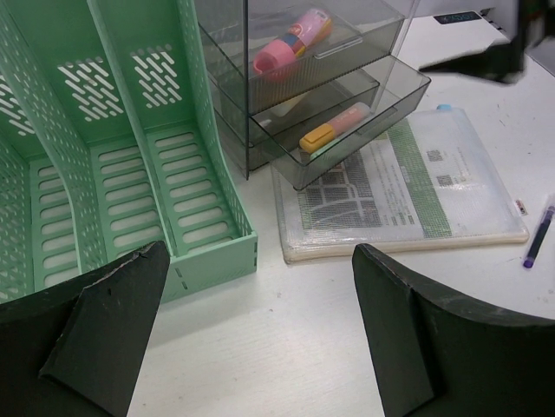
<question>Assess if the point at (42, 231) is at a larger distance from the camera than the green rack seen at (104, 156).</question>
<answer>No.</answer>
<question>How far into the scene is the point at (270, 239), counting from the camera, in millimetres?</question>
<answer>Approx. 427 mm.</answer>
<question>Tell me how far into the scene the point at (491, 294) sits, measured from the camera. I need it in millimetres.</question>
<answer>Approx. 403 mm.</answer>
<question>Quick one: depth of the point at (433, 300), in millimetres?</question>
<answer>Approx. 83 mm.</answer>
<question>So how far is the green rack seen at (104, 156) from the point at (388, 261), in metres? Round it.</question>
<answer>Approx. 0.46 m.</answer>
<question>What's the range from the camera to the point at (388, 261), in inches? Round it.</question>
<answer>Approx. 5 in.</answer>
